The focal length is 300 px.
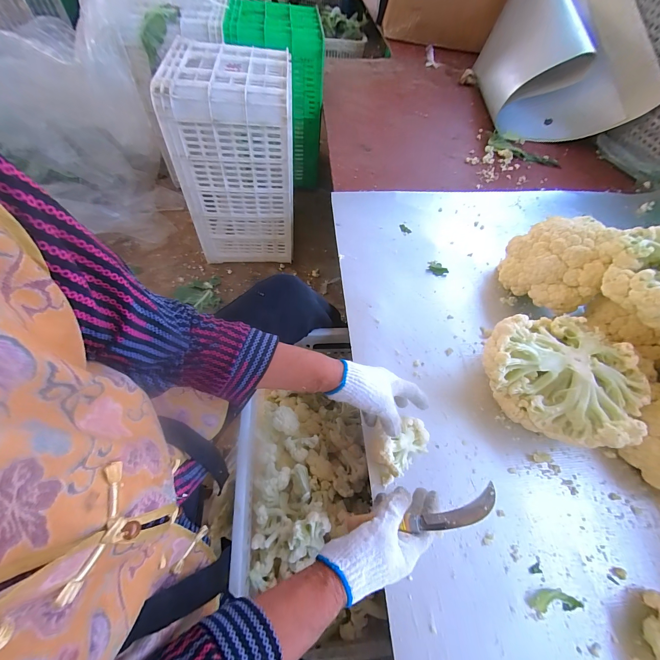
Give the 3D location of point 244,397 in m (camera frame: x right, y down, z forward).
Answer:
(-0.108, 0.086, 0.381)

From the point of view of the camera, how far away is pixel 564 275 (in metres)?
0.540

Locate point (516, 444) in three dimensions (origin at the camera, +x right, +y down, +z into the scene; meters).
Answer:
(0.297, 0.182, 0.480)

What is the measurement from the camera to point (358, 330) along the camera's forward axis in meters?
0.585

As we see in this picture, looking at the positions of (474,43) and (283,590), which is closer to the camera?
(283,590)

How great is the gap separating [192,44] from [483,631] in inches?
49.31

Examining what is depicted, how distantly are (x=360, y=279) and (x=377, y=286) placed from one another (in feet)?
0.134

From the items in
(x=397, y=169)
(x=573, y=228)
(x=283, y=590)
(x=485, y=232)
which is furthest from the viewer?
(x=397, y=169)

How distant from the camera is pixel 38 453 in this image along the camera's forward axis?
147 millimetres

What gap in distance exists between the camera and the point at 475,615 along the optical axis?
1.238 feet

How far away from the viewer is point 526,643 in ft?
1.198

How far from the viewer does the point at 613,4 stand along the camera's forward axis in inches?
36.88

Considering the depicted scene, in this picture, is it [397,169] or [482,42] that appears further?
[482,42]

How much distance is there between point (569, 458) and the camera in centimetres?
47.0

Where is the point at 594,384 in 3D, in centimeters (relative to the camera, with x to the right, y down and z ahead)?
(37.0, 7.7, 42.1)

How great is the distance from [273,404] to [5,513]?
0.539 metres

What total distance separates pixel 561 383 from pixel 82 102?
4.904 ft

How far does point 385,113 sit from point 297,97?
0.299m

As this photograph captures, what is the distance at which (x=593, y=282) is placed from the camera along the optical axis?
516mm

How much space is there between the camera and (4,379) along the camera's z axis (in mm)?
145

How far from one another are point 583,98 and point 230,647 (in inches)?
62.53

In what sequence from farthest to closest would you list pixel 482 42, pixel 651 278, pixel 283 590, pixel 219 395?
pixel 482 42
pixel 651 278
pixel 219 395
pixel 283 590

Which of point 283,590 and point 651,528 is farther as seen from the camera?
point 651,528
